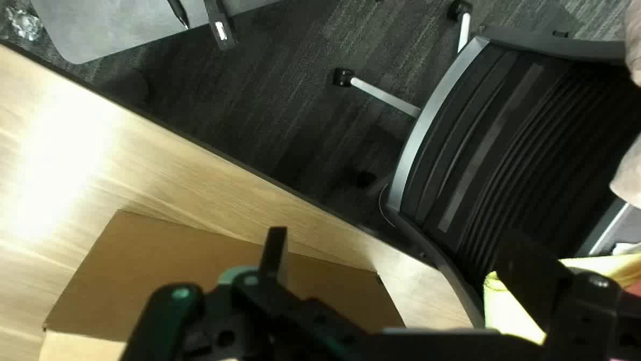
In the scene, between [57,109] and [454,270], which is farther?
[454,270]

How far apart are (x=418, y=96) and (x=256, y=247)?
0.987 metres

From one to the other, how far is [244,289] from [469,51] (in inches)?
35.05

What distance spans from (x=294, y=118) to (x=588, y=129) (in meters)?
0.966

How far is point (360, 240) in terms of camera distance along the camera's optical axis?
70.4 centimetres

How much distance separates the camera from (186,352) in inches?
3.54

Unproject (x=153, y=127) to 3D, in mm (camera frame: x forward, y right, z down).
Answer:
(578, -244, -77)

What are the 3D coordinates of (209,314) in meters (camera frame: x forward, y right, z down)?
(0.107, -0.030, 0.037)

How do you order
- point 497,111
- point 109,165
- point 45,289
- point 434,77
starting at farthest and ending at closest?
1. point 434,77
2. point 497,111
3. point 45,289
4. point 109,165

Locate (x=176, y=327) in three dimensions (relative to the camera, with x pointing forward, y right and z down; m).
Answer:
(0.092, -0.034, 0.035)

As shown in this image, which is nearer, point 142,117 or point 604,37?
point 142,117

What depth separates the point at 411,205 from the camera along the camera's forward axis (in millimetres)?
931

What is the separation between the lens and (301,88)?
1.356 m

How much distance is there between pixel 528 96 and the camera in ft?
2.396

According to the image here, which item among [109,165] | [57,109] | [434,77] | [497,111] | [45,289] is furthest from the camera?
[434,77]

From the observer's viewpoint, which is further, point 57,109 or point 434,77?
point 434,77

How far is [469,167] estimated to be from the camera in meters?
0.801

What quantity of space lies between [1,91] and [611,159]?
0.770 m

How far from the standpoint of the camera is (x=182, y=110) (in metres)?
1.320

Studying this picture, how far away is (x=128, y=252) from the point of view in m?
0.527

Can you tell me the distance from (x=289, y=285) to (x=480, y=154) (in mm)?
461

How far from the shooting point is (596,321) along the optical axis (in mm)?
90

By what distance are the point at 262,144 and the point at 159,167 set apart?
2.674 ft
